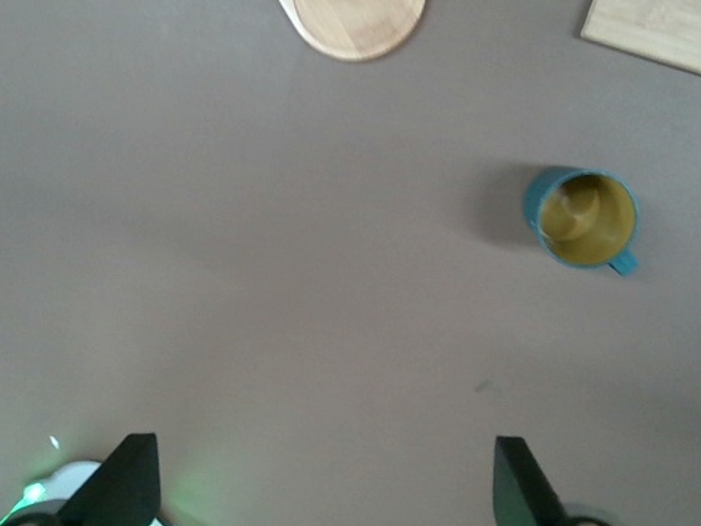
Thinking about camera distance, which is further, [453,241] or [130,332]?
[130,332]

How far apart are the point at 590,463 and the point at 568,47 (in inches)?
16.96

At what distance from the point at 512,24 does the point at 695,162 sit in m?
0.218

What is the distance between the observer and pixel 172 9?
1.868ft

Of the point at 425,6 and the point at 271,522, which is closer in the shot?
the point at 425,6

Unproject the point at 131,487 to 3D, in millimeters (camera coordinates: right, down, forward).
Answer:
(-52, 53, 136)

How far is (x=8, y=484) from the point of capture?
731 millimetres

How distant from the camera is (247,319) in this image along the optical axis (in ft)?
2.072

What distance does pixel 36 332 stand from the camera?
0.675 metres

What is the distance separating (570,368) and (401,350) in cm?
17.7

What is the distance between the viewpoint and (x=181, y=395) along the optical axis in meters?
0.665

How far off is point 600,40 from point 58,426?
734 millimetres

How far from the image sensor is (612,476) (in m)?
0.610

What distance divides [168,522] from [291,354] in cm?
28.1

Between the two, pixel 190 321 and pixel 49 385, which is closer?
pixel 190 321

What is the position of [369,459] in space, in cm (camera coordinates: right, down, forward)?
(2.2, 22.2, 64.8)

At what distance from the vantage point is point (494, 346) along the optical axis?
1.961ft

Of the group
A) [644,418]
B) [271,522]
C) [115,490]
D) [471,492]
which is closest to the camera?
[115,490]

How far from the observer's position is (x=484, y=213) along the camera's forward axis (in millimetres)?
569

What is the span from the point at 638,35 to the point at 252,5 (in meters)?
0.363

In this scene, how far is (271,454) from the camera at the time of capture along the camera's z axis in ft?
2.183

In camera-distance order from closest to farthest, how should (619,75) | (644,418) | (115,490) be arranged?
(115,490) < (619,75) < (644,418)

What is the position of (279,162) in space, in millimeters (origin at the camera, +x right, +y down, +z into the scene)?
(-72, -104, 587)
